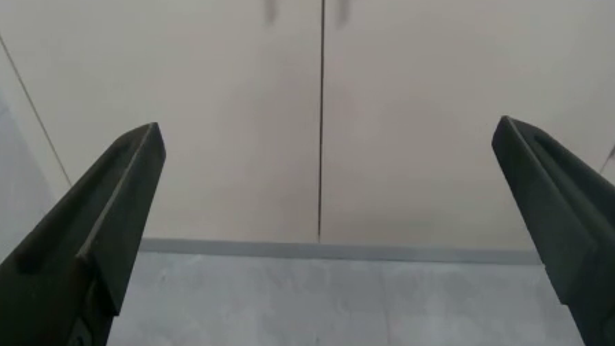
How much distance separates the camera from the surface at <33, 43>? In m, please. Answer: Approximately 0.53 m.
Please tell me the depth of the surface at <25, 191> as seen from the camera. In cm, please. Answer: Approximately 64 cm.
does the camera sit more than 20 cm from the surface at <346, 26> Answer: Yes.
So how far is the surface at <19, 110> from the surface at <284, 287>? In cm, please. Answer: Approximately 52 cm.
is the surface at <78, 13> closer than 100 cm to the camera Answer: Yes.
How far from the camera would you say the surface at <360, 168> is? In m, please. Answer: Approximately 0.65 m.
